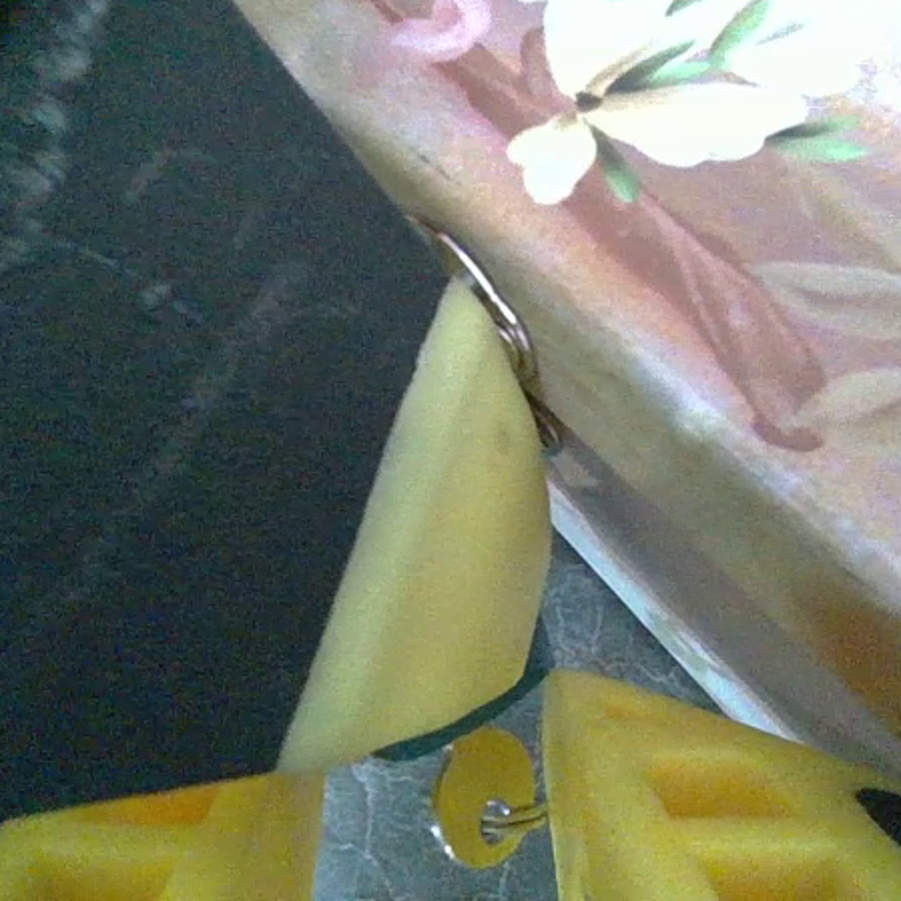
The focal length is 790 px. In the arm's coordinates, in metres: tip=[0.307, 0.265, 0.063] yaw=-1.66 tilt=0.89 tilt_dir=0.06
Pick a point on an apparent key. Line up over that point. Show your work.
Apparent key: pixel (480, 801)
Going straight down, the gripper lands at: (438, 707)
Gap right in the picture ~ -0.001 m
Gap up in the picture ~ -0.011 m
Picture right, in the arm's axes = (cos(yaw), sin(yaw)) = (cos(-1.66), sin(-1.66)) = (-0.089, -0.996)
Picture up, in the arm's axes = (-sin(yaw), cos(yaw)) = (0.996, -0.089)
Move = gap right * picture right + gap up * picture up = -0.001 * (-0.089, -0.996) + (-0.011) * (0.996, -0.089) = (-0.011, 0.002) m
Target = tip + move = (0.307, 0.265) + (-0.011, 0.002) = (0.296, 0.267) m
Length of the move = sqrt((-0.011)**2 + 0.002**2) = 0.011 m
Lined up before the move (within 0.02 m)? 0.011 < 0.02, so yes
